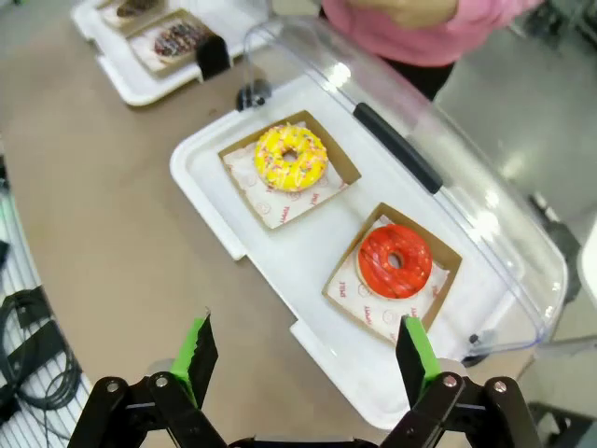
(1) The yellow donut at (286, 176) width?
a) 43mm b) 93mm
Solution: b
(2) Estimate depth: the red-glazed donut at (393, 282).
a) 376mm b) 194mm
Solution: a
(3) Report the depth value at the yellow donut at (286, 176).
a) 255mm b) 677mm c) 416mm
Solution: c
